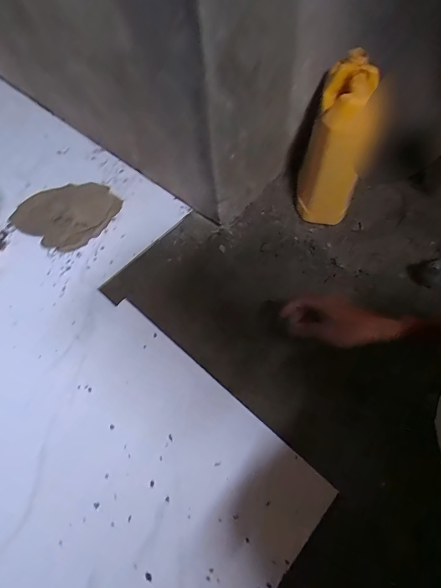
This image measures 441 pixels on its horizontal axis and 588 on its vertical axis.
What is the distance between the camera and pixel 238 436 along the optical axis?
53.6cm

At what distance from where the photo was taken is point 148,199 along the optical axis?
30.77 inches

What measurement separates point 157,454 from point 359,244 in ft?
1.87

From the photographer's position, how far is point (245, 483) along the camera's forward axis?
506mm

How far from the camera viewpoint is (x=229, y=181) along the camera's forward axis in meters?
0.67

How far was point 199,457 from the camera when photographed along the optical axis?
0.53 meters

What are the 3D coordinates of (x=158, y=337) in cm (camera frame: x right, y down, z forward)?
(-11.2, 7.9, 62.1)

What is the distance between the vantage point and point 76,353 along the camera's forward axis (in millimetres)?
611

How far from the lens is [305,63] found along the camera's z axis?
64.6 centimetres

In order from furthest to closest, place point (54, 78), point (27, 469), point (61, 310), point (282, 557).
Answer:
point (54, 78)
point (61, 310)
point (27, 469)
point (282, 557)

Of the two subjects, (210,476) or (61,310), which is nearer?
(210,476)

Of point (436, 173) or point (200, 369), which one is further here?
point (436, 173)

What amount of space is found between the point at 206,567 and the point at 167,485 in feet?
0.37

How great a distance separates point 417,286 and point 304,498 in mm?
448

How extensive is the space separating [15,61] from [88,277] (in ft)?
2.15

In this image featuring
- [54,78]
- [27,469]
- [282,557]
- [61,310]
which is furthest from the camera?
[54,78]

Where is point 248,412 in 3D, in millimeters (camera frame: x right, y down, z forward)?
(46, 190, 551)

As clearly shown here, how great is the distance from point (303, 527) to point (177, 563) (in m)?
0.18

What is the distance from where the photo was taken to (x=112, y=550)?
47.4 centimetres

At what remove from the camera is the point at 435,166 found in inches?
25.57

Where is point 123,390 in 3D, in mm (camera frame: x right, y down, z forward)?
(-162, 161, 579)

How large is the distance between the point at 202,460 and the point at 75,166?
0.73 metres

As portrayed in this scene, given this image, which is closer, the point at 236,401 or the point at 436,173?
the point at 236,401
